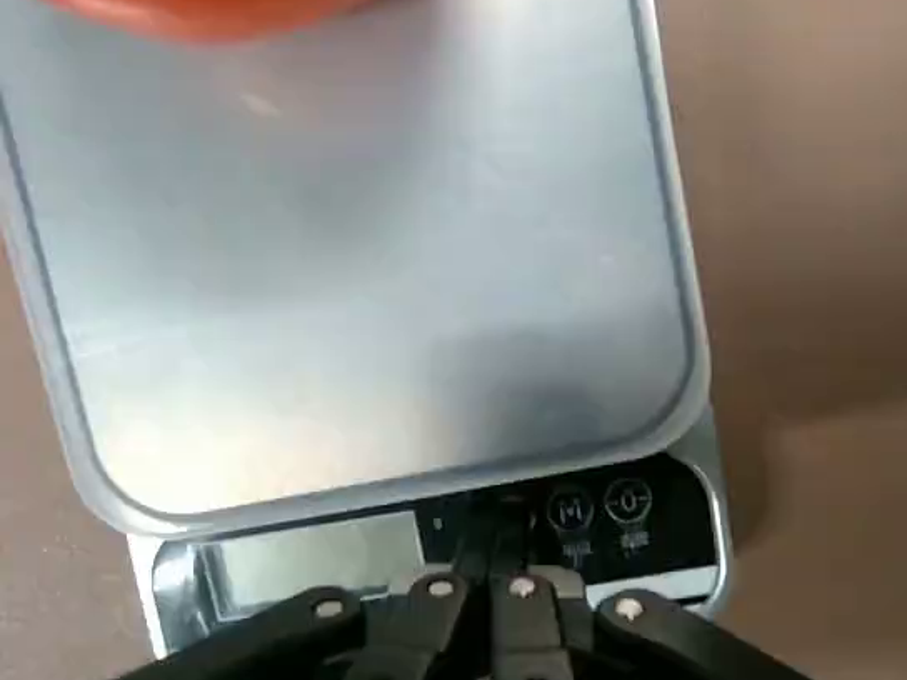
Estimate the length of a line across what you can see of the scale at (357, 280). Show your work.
Real size ≈ 14.4 cm
Opposite edges: (37, 348), (691, 248)
Apparent size = √((691 − 37)² + (348 − 248)²) = 662 px
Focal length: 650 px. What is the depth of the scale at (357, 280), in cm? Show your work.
Depth = focal length × real size ÷ apparent size = 650 × 14.4 ÷ 662 = 14.1 cm
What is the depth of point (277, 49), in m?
0.136
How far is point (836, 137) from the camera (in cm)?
17.3
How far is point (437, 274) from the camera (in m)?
0.141
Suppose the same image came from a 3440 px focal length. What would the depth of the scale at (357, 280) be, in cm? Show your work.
Depth = focal length × real size ÷ apparent size = 3440 × 14.4 ÷ 662 = 74.8 cm
